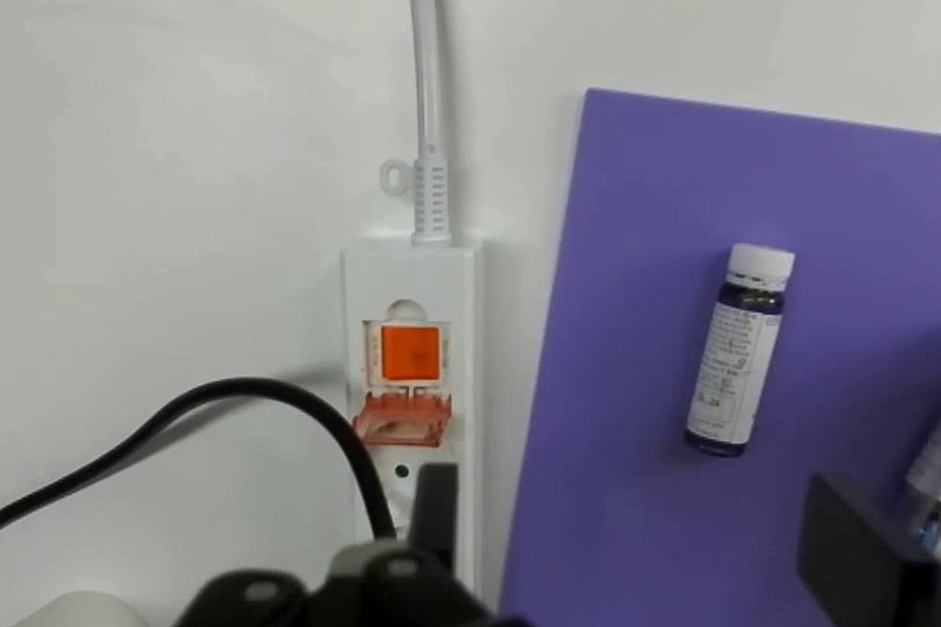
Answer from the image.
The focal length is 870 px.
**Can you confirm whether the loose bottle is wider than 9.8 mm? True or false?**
True.

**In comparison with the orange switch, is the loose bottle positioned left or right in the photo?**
Right.

